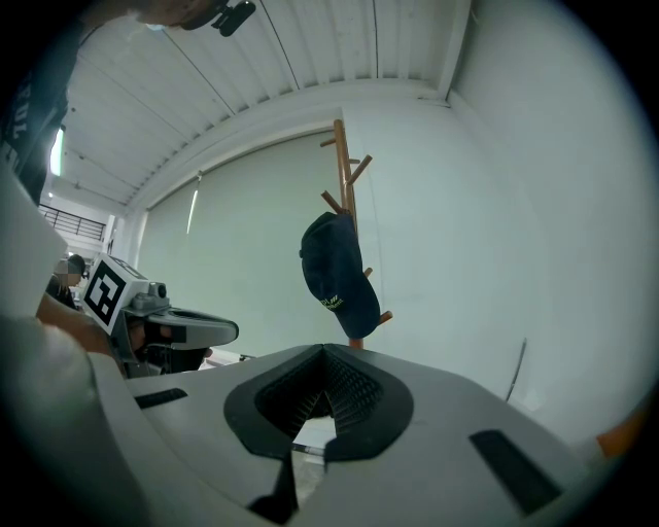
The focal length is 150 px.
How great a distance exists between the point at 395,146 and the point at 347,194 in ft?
2.312

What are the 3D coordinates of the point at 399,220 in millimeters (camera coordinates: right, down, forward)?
(336, -211, 710)

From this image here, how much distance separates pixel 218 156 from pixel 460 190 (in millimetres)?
2080

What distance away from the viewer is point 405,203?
2.339ft

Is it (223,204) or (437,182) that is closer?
(437,182)

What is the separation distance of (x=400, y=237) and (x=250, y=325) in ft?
3.670

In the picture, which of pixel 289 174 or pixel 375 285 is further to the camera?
pixel 289 174

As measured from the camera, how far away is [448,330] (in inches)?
24.76

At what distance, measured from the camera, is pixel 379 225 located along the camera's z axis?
2.373ft

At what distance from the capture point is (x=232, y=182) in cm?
116.4

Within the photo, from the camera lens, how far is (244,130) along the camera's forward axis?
3.518ft

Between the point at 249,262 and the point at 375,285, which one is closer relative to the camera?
the point at 375,285

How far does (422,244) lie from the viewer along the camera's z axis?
2.250 ft

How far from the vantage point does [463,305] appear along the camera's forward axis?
621mm

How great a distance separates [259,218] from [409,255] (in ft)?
3.304

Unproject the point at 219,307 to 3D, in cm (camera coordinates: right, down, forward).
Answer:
(-88.6, 34.9, 107.3)

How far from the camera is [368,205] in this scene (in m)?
0.739
